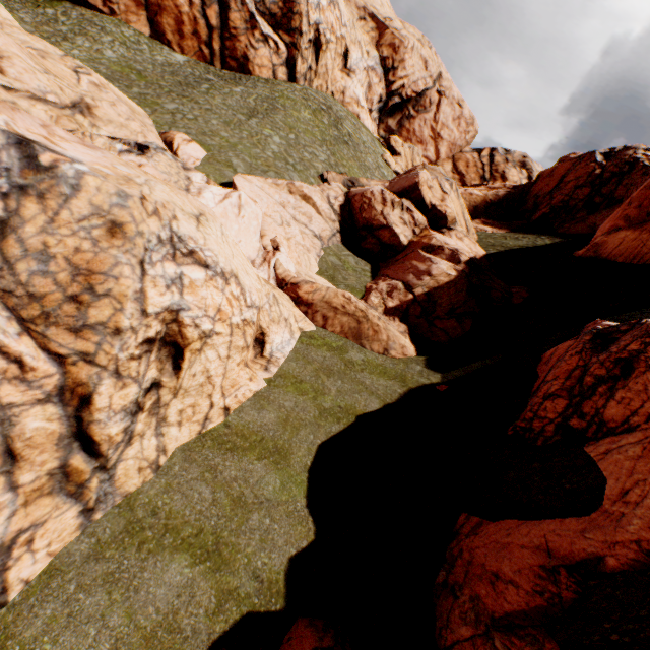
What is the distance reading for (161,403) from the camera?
8.77 m

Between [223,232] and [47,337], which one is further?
[223,232]

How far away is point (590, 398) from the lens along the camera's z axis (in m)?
9.13

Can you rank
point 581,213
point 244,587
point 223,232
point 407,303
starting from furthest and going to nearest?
1. point 581,213
2. point 407,303
3. point 223,232
4. point 244,587

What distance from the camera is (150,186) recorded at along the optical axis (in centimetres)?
906

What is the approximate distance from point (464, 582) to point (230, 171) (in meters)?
24.4

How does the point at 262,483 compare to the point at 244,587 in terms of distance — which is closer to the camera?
the point at 244,587

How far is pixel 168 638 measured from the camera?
22.0ft

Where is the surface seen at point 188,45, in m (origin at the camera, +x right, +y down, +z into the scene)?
(-14.80, -30.32, 35.22)

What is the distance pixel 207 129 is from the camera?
83.8 feet

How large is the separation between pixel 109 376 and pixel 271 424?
547 cm

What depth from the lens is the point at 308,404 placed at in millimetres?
12320

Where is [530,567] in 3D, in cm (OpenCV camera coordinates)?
(444, 523, 702)

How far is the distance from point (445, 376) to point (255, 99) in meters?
33.7

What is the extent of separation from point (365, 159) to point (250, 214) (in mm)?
29024

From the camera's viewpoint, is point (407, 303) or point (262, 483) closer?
point (262, 483)

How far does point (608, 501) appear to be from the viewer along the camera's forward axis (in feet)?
23.5

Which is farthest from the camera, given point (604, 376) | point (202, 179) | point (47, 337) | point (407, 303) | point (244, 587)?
point (407, 303)

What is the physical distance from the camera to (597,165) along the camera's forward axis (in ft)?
117

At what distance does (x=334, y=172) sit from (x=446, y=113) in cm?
4560

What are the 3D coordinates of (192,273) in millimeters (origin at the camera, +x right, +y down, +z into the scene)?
(-3556, -1376, 8719)

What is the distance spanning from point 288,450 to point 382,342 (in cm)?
738

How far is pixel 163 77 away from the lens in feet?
99.3
